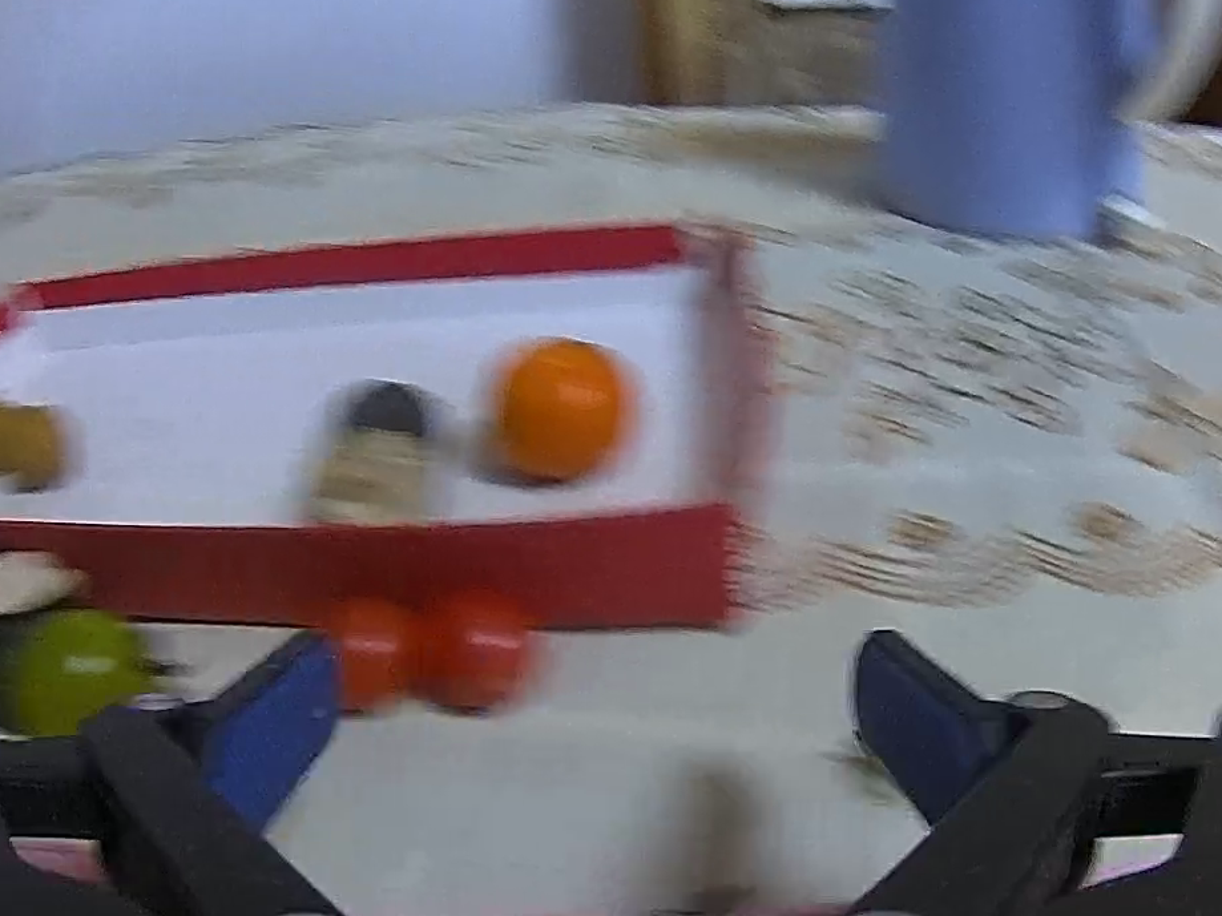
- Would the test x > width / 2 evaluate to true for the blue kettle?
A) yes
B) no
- A) yes
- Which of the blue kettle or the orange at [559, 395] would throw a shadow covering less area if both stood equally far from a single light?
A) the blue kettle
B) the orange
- B) the orange
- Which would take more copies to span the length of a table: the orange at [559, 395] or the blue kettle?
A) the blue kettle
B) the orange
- B) the orange
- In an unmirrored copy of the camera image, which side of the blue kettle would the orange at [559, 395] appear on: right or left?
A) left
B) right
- A) left
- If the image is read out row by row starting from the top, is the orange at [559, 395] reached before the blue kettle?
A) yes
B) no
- B) no
